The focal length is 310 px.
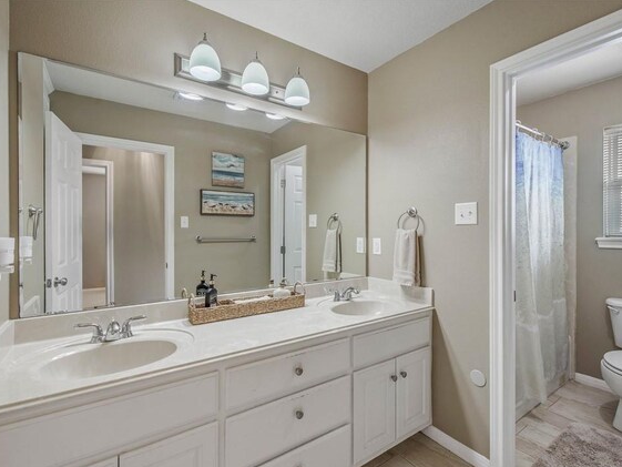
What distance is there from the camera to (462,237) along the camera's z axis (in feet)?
5.60

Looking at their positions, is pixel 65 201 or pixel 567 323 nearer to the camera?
pixel 65 201

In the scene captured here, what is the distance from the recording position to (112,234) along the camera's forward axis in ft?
4.88

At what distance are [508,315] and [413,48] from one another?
169 centimetres

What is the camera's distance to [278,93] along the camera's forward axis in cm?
187

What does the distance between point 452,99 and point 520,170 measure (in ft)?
2.37

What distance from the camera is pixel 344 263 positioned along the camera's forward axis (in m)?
2.25

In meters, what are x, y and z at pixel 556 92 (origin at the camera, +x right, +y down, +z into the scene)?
(2.03, -1.17, 2.55)

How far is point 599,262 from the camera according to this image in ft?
7.87

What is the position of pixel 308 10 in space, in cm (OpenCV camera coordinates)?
(-1, -119, 164)

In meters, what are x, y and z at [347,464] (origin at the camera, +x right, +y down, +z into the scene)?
(0.17, 1.09, 1.44)

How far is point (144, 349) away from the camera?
4.14 feet

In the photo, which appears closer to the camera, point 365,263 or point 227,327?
point 227,327

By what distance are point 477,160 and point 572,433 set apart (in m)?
1.80

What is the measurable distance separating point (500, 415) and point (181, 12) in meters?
2.59

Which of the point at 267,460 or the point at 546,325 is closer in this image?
the point at 267,460

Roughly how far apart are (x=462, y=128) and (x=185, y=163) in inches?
60.5

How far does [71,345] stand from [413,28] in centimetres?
232

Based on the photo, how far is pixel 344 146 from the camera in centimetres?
223

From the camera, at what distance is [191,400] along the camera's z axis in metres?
1.03

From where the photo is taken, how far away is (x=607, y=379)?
6.46 feet

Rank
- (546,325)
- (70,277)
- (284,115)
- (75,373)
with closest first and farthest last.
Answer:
(75,373) → (70,277) → (284,115) → (546,325)

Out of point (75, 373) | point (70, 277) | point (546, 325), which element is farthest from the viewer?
point (546, 325)
